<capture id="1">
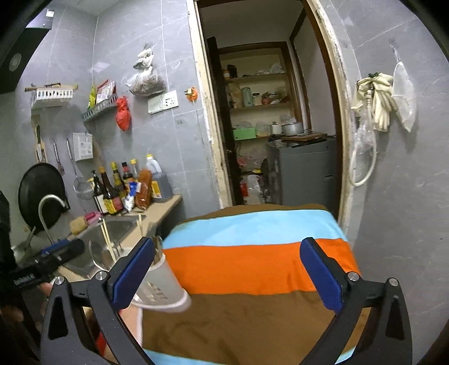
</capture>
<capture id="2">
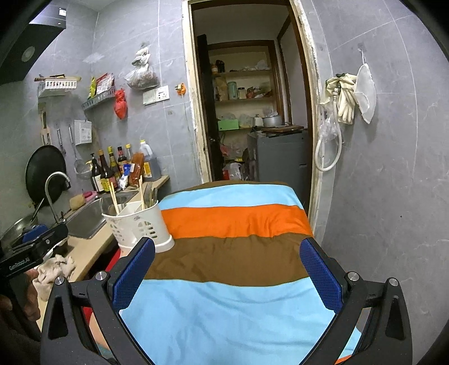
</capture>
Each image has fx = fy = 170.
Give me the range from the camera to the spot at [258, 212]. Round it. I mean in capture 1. The spot at [258, 212] appears at a camera distance of 0.56 m.
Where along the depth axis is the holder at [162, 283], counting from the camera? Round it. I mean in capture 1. The estimated depth of the holder at [162, 283] from the camera is 0.25 m.
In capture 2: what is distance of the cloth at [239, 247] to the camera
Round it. The distance between the lens and the cloth at [239, 247] is 0.40 m.
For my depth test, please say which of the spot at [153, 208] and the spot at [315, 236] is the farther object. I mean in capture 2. Comparing how far the spot at [153, 208] and the spot at [315, 236] are from the camera, the farther is the spot at [315, 236].
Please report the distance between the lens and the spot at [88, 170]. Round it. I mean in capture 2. Looking through the camera, the spot at [88, 170] is about 0.85 m away.
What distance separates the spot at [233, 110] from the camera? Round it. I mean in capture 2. Measured from the camera, the spot at [233, 110] is 2.11 m away.
